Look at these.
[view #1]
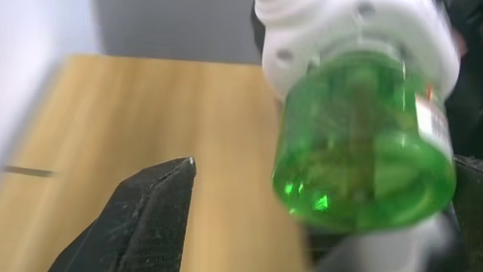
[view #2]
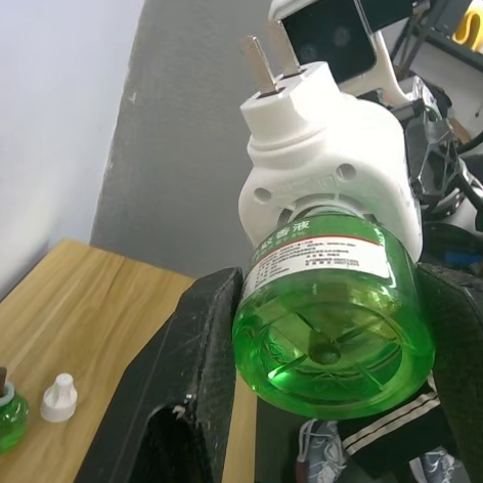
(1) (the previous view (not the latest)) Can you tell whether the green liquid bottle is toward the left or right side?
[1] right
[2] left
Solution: 1
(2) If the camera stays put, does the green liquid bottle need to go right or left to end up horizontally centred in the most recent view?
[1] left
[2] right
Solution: 1
